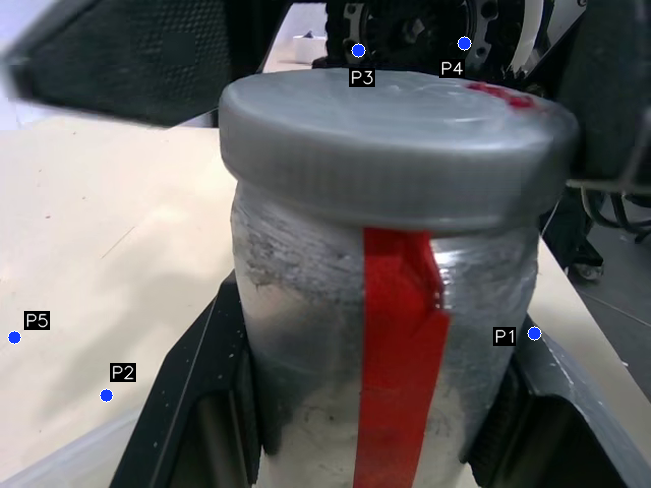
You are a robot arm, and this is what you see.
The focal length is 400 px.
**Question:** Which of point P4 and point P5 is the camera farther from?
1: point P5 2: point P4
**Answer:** 1

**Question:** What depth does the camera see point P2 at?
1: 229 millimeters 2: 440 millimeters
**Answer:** 1

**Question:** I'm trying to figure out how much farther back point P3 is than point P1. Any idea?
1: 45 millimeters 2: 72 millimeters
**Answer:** 1

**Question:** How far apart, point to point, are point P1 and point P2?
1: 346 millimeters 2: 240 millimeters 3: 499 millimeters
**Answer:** 2

